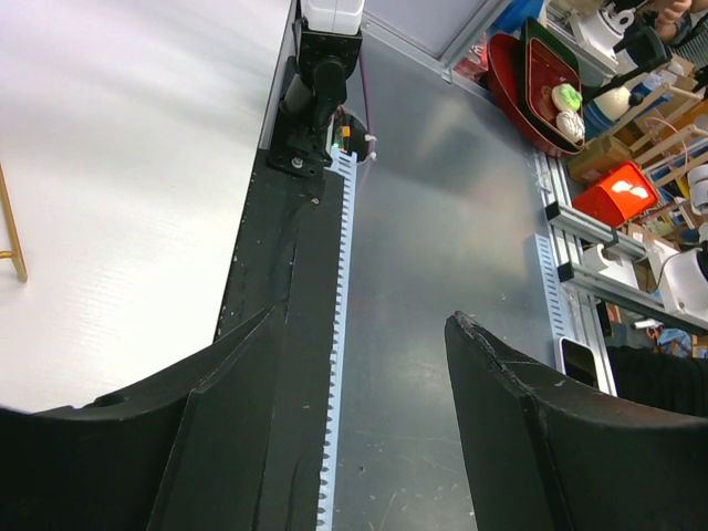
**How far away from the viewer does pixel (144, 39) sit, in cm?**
48.8

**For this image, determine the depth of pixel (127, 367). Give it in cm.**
34.3

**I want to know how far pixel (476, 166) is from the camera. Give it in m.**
0.714

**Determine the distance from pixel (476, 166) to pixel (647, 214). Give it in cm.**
244.9

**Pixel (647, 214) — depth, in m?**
2.598

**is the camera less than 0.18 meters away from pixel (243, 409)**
Yes

